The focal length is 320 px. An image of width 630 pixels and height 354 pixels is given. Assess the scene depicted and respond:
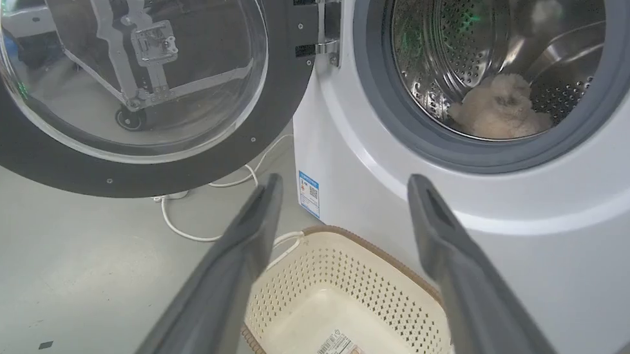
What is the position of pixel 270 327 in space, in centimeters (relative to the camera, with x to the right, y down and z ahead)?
(-7.8, 26.5, 57.0)

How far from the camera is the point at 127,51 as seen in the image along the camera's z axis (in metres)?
0.333

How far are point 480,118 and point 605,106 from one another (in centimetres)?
26.6

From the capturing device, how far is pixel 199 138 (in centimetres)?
39.7

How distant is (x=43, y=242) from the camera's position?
76.5 cm

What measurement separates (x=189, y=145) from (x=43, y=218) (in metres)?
0.710

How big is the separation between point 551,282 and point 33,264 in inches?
38.44

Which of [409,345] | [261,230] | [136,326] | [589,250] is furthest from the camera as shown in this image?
[136,326]

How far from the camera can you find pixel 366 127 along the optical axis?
0.528 metres

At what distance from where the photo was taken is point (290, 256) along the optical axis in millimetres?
558

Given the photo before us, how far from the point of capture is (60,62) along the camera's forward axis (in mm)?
323

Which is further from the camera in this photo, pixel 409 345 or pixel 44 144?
pixel 409 345

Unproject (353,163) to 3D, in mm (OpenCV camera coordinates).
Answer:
(70, -25, 565)

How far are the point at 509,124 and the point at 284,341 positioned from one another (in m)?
0.526

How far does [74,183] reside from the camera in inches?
16.96

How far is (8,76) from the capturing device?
32.0 cm

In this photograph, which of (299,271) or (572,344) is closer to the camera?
(572,344)

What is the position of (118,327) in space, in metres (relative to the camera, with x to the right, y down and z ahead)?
(-0.361, 0.278, 0.601)

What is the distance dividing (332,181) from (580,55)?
522 millimetres

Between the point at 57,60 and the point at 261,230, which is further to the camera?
the point at 57,60

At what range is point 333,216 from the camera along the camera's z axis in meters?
0.696

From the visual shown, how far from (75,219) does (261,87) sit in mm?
722

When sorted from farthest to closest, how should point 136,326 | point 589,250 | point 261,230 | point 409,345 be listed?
point 136,326 → point 409,345 → point 589,250 → point 261,230
